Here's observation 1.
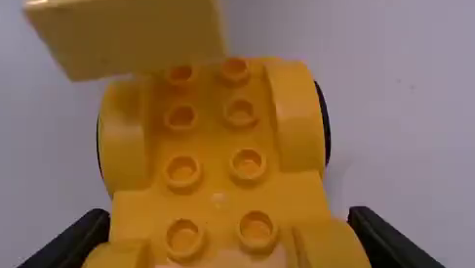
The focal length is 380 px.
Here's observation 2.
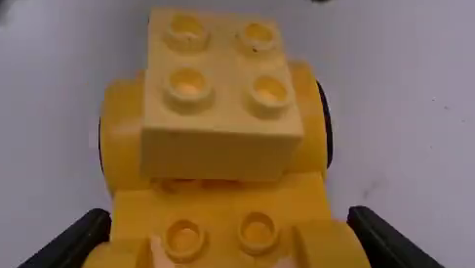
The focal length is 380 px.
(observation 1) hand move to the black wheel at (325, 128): 2.5 cm right, then 1.9 cm up, then 1.7 cm forward
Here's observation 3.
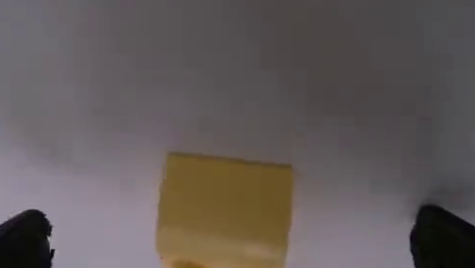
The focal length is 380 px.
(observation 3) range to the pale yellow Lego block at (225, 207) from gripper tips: 0.7 cm
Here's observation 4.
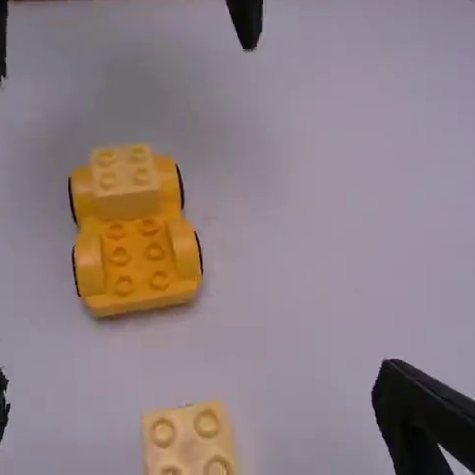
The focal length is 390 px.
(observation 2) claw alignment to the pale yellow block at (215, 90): 0.4 cm left, then 3.9 cm up
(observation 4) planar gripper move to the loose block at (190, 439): 0.0 cm left, then 5.0 cm down
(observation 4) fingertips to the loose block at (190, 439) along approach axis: 2.3 cm
